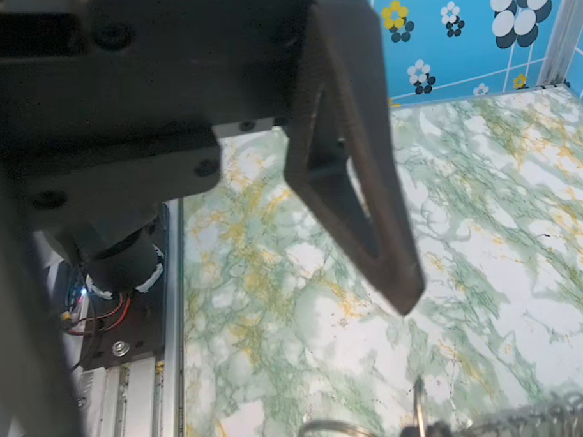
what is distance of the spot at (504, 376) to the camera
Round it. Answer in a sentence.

From where the picture was taken, the spot at (504, 376) is about 40 cm away.

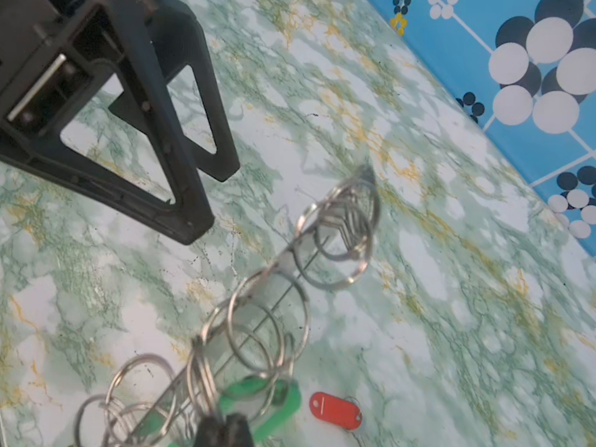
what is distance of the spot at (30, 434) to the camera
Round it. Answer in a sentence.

From where the picture was taken, the spot at (30, 434) is about 31 cm away.

